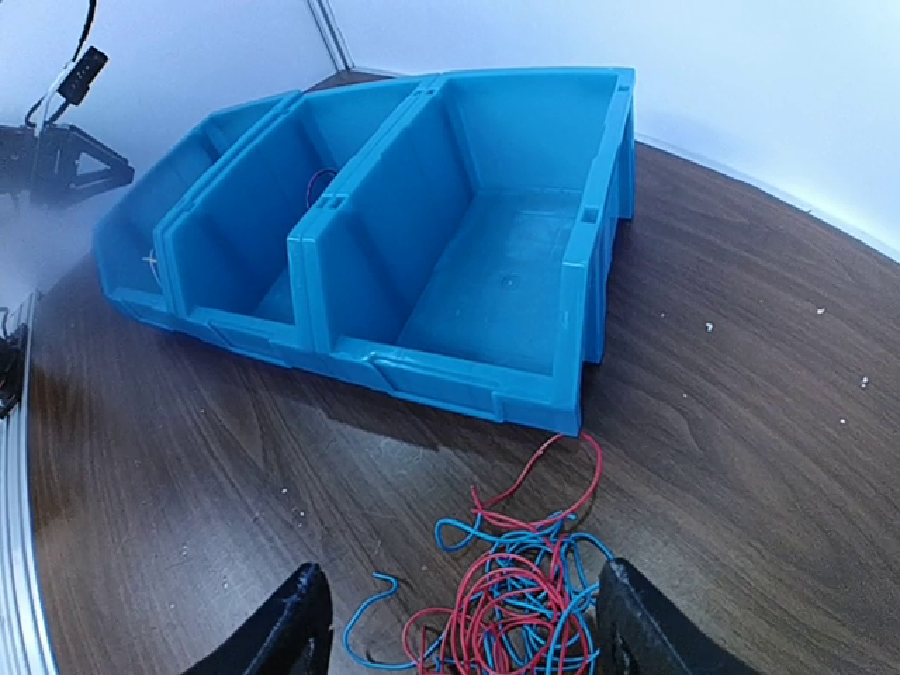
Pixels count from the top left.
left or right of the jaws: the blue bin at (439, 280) left
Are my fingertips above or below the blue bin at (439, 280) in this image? below
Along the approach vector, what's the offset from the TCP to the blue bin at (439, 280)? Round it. 11 inches
